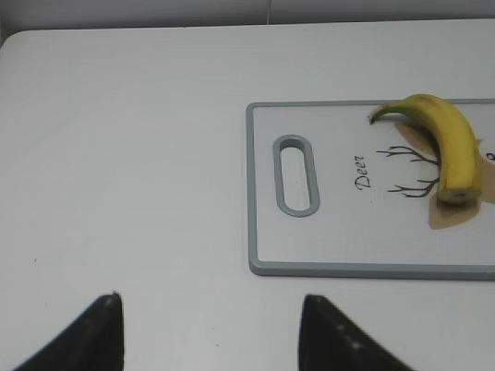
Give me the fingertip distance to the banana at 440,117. 16.7 inches.
